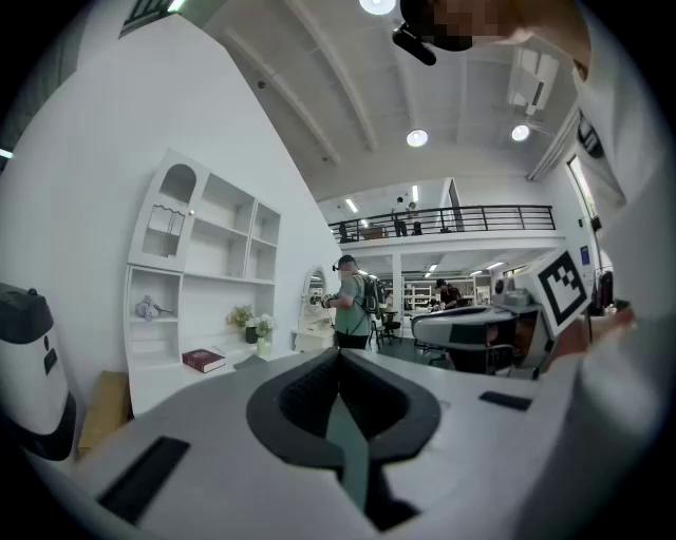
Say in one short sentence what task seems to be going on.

Someone seems to be using a gripper near a white desk with shelves, though the exact task isn't clear.

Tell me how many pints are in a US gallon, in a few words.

Eight pints

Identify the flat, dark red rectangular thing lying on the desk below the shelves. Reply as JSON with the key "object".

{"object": "book"}

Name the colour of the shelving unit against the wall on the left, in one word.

White

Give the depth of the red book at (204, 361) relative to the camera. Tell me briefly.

Approximately 0.64 meters.

